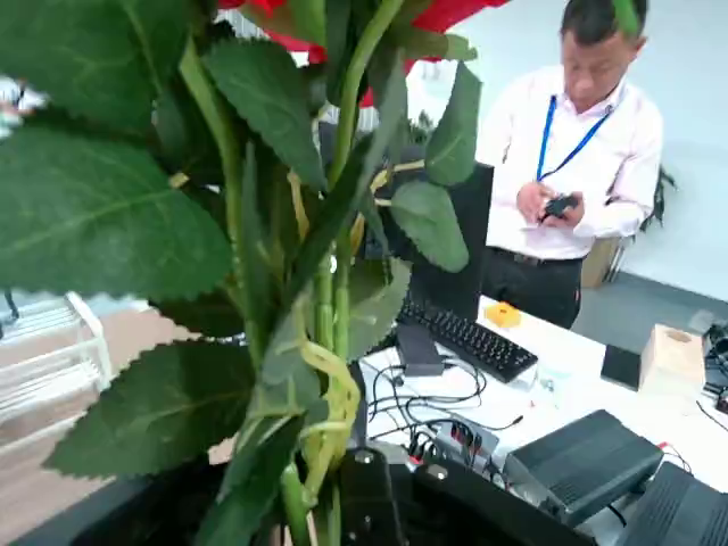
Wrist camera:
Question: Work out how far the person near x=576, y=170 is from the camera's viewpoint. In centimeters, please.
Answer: Around 111.4 cm.

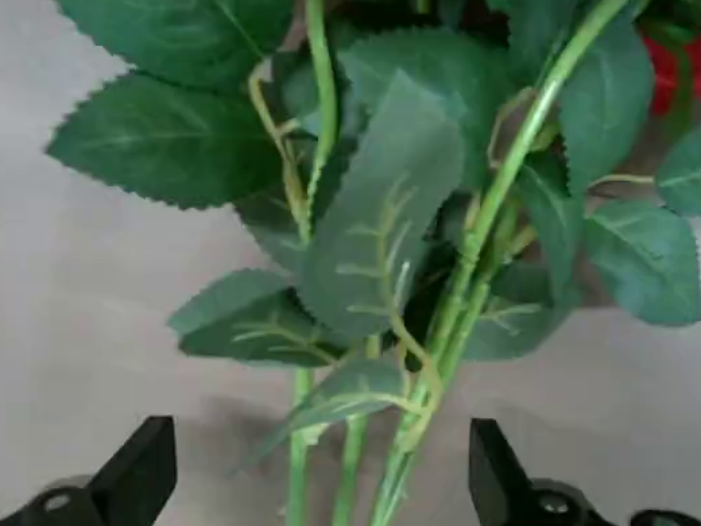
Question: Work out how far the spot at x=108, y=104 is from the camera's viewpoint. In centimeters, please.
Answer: Around 9.0 cm.

